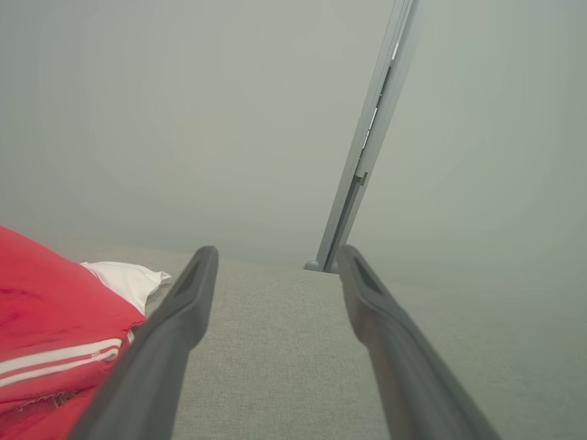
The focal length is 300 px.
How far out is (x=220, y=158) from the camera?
67.9 cm

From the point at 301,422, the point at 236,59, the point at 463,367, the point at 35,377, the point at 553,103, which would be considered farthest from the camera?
the point at 553,103

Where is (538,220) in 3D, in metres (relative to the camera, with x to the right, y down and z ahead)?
(0.663, 0.001, 0.828)

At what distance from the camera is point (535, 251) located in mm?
867

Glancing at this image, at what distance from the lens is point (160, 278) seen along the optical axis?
346 millimetres

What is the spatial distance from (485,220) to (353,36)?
22.69 inches

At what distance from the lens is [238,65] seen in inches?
23.94

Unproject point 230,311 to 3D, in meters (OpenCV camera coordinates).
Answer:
(-0.072, 0.105, 0.344)

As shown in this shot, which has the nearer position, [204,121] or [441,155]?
[204,121]

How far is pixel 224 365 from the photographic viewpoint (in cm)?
27.3

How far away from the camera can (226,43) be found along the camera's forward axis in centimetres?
59.0

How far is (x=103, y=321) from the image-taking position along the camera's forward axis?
0.235 metres

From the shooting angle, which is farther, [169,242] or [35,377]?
[169,242]

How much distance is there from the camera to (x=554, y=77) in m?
0.680

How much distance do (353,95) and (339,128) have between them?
76 millimetres

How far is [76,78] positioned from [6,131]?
0.207 meters

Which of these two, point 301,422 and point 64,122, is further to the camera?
point 64,122

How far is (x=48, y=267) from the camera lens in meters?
0.239

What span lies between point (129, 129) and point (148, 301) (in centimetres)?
46.1

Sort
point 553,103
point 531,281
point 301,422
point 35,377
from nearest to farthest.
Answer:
point 35,377, point 301,422, point 553,103, point 531,281

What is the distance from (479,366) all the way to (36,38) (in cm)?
91.6

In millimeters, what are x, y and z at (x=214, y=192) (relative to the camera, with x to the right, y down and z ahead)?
(-189, -65, 709)

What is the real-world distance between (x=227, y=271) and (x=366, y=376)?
228mm
